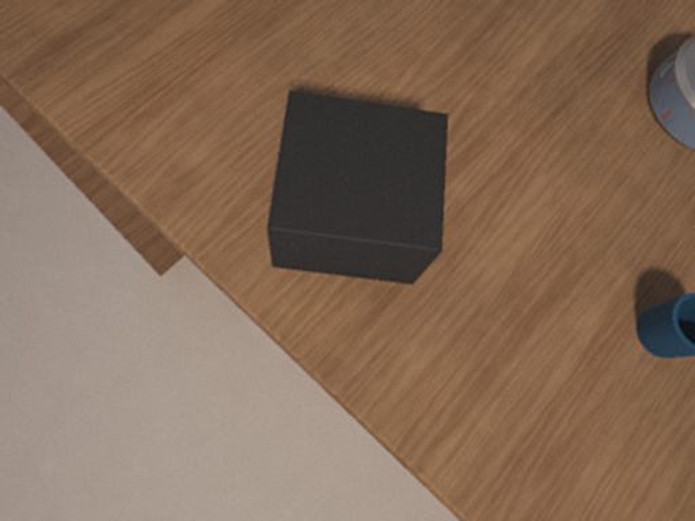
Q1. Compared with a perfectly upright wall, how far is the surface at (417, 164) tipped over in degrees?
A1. Approx. 90°

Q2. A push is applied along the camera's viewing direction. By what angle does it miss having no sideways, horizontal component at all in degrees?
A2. Approx. 18°

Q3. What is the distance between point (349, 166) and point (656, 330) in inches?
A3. Approx. 8.2 inches

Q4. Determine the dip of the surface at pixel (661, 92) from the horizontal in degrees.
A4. Approx. 90°

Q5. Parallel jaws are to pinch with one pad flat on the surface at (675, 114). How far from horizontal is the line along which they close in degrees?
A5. Approx. 0°

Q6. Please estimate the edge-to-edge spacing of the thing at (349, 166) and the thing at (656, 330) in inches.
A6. Approx. 5.7 inches

